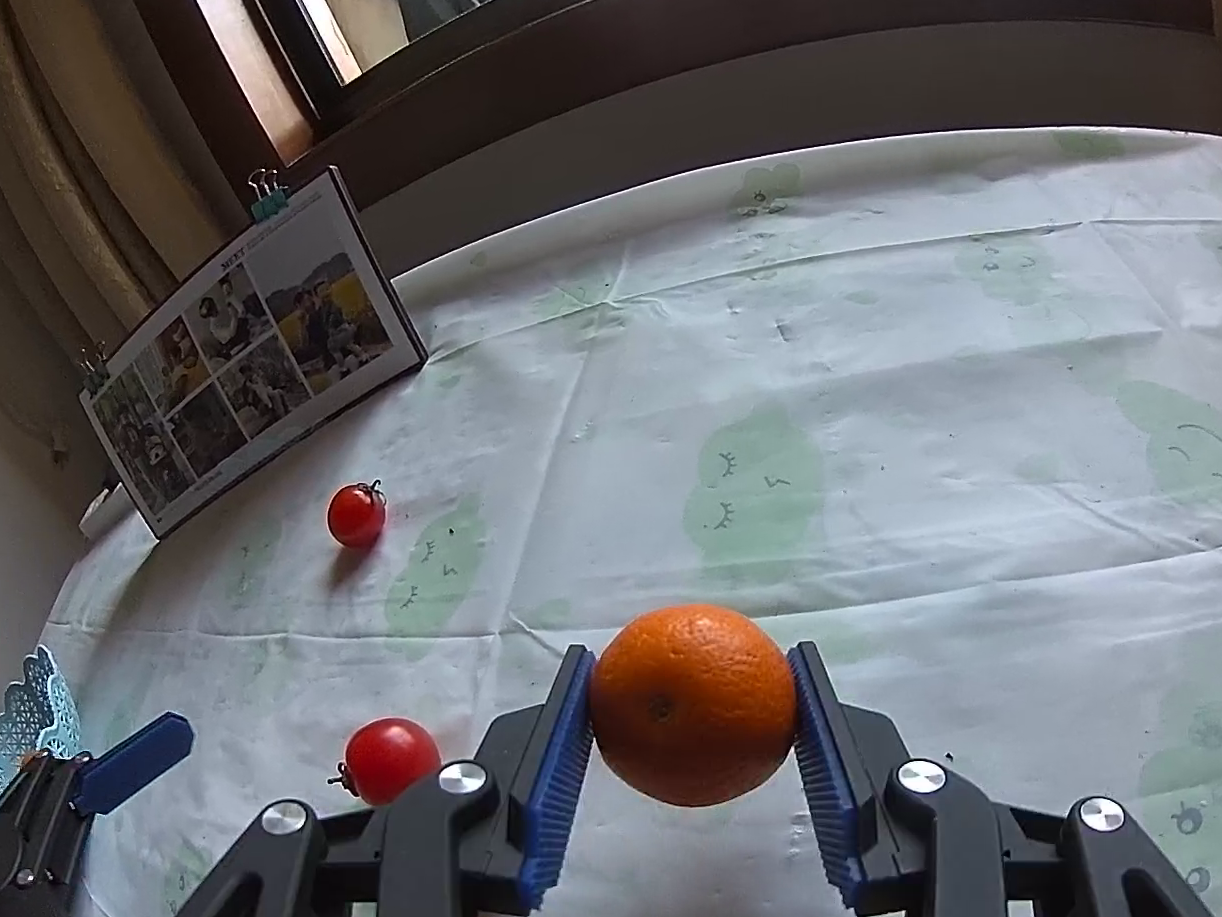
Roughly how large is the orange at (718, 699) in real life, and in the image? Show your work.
Real span ~ 3.6 cm
Endpoints: (594, 729), (794, 681)
Span in the image = sqrt((794 - 594)**2 + (729 - 681)**2) = 206 px
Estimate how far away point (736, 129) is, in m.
0.556
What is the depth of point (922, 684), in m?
0.135
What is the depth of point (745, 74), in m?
0.514
